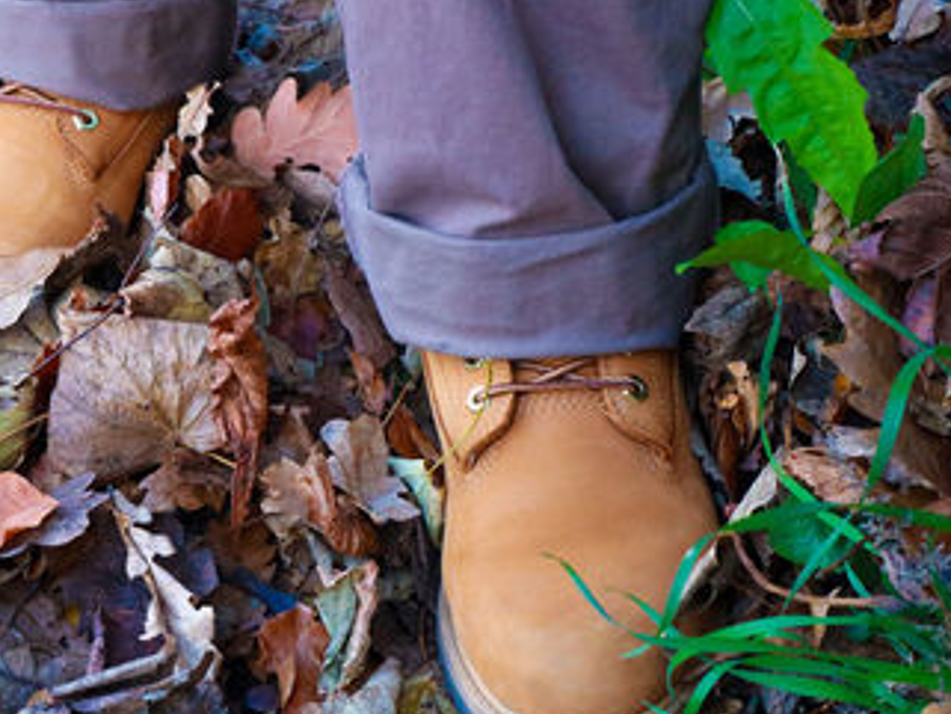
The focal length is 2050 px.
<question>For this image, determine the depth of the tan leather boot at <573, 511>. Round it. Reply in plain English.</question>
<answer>From where the picture was taken, the tan leather boot at <573, 511> is about 33 inches away.</answer>
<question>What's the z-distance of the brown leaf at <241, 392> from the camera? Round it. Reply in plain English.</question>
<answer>From the lens, the brown leaf at <241, 392> is about 36 inches away.</answer>
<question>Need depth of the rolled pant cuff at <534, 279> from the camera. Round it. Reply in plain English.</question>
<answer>The camera is separated from the rolled pant cuff at <534, 279> by 32 inches.</answer>
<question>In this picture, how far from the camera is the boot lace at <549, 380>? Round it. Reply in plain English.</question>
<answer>Judging by eye, the boot lace at <549, 380> is 33 inches from the camera.</answer>
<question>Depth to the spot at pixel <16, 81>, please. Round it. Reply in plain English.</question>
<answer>Along the camera's viewing axis, the spot at pixel <16, 81> is 39 inches out.</answer>
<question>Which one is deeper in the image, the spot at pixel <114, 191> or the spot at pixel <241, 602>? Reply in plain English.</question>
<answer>Between the spot at pixel <241, 602> and the spot at pixel <114, 191>, the one lying at greater depth is the spot at pixel <114, 191>.</answer>
